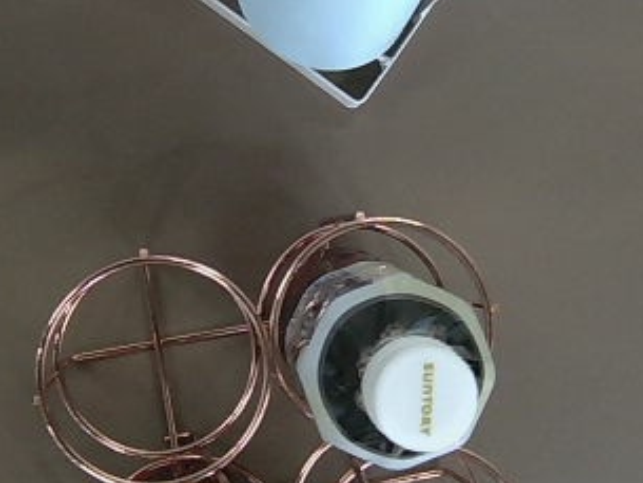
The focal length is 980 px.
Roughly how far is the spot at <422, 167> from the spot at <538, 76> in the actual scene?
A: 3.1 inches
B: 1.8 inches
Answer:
A
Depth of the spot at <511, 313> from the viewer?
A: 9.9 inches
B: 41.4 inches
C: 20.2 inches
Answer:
C
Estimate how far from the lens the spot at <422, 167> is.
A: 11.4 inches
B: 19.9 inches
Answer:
B
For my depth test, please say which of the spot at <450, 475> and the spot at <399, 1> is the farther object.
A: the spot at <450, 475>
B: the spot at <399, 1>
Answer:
A
